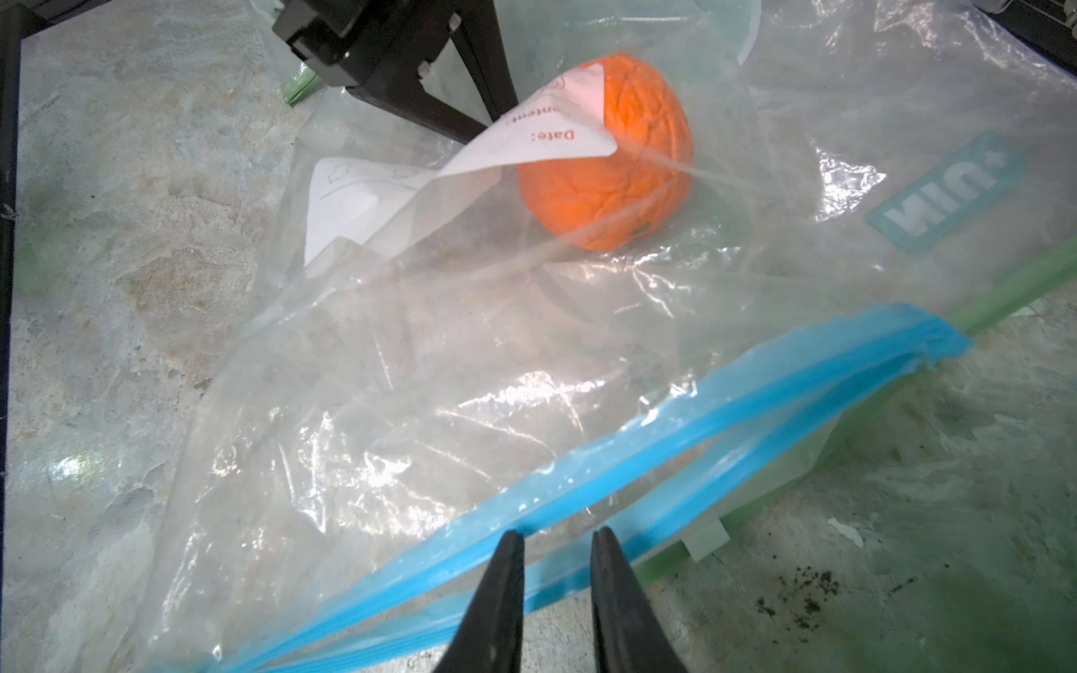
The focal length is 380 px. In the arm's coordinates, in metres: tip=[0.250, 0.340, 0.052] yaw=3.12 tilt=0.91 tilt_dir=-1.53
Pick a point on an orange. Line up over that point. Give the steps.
Orange: at (622, 190)
Spot straight below the gripper: (554, 544)
Gap right in the image ≈ 0.026 m
Gap up in the image ≈ 0.106 m
Image right, in the arm's axes = (cos(yaw), sin(yaw)) = (cos(3.12), sin(3.12)) = (-1.000, 0.022)
Image up, in the arm's axes = (-sin(yaw), cos(yaw)) = (-0.022, -1.000)
Move = gap right * image right + gap up * image up = 0.026 * (-1.000, 0.022) + 0.106 * (-0.022, -1.000) = (-0.028, -0.105) m
Goal = tip + move = (0.250, 0.340) + (-0.028, -0.105) = (0.222, 0.235) m
Distance to move = sqrt((-0.028)^2 + (-0.105)^2) = 0.109 m
Lined up before the move (within 0.02 m)? 0.109 >= 0.02, so no
